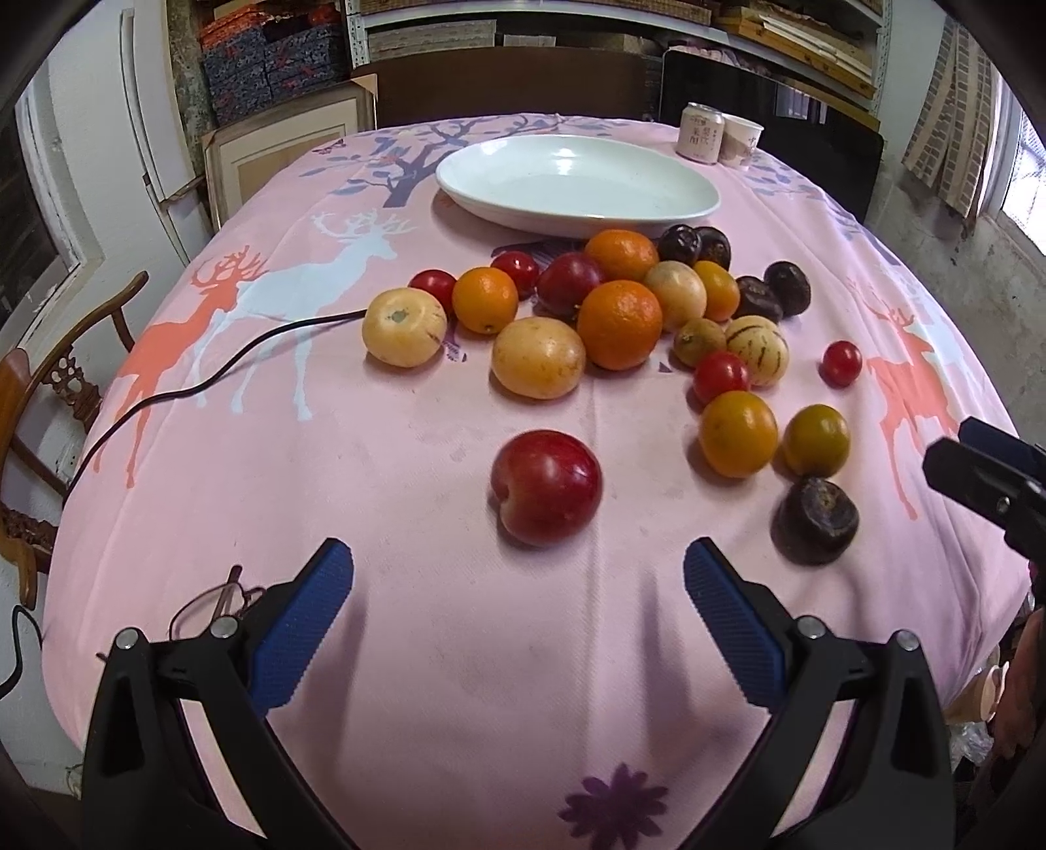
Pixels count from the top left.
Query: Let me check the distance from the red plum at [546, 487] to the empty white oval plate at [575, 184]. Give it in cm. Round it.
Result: My estimate is 34cm.
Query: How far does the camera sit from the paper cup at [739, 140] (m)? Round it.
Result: About 0.41m from the camera.
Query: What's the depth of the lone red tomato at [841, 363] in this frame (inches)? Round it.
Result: Around 7in.
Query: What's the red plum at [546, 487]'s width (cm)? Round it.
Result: Around 4cm across.
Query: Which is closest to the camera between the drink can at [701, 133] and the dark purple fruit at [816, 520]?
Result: The nearer one is the dark purple fruit.
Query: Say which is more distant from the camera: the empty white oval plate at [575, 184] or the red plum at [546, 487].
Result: The empty white oval plate lies farther out.
